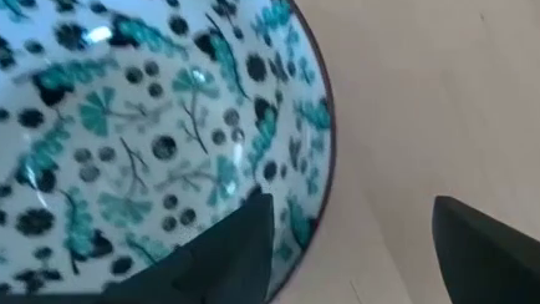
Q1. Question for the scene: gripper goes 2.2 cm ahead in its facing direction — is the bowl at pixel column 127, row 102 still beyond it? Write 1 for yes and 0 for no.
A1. 1

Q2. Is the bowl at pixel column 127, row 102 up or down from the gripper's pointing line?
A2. up

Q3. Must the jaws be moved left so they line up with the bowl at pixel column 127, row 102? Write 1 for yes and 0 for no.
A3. 1

